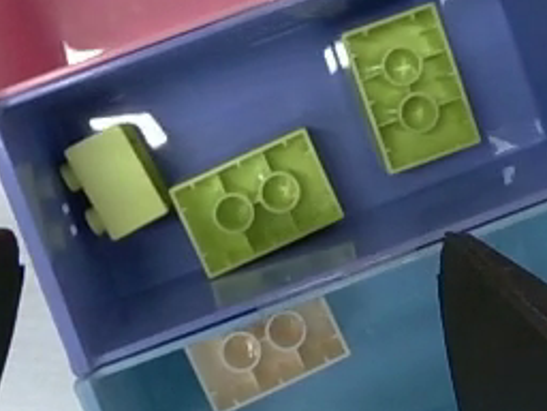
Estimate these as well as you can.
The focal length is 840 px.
the cream brick at column 272, row 352 depth estimate: 27 cm
the surface at column 302, row 375 range from camera: 27 cm
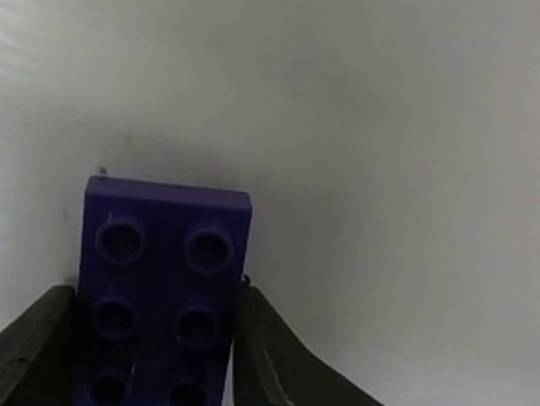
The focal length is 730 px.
the purple brick at column 161, row 327 depth estimate: 14 cm
the surface at column 387, row 159 range from camera: 15 cm
